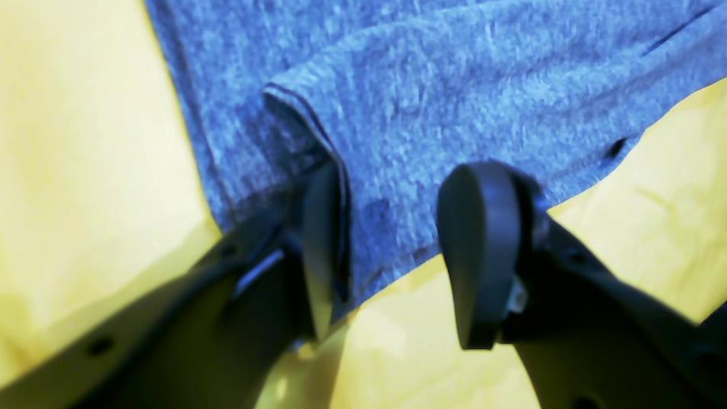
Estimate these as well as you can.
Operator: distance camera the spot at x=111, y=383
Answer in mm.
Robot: Roughly 56mm from the viewpoint.
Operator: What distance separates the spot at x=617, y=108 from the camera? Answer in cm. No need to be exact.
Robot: Estimated at 22cm.
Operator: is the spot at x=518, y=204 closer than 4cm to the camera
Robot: no
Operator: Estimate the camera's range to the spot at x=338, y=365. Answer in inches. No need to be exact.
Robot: Looks like 6in.
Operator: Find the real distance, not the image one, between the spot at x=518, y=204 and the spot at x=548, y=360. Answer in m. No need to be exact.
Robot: It comes to 0.03m.
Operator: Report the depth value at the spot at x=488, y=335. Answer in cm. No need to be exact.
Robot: I'd estimate 9cm.
